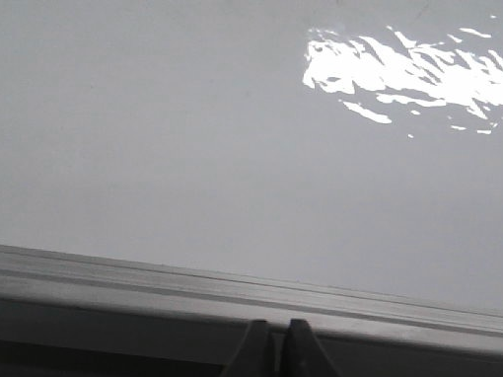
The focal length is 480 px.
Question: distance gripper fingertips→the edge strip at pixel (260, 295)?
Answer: 3.2 inches.

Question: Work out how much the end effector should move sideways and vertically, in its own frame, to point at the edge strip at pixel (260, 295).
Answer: 0.3 inches to the left, 1.1 inches down.

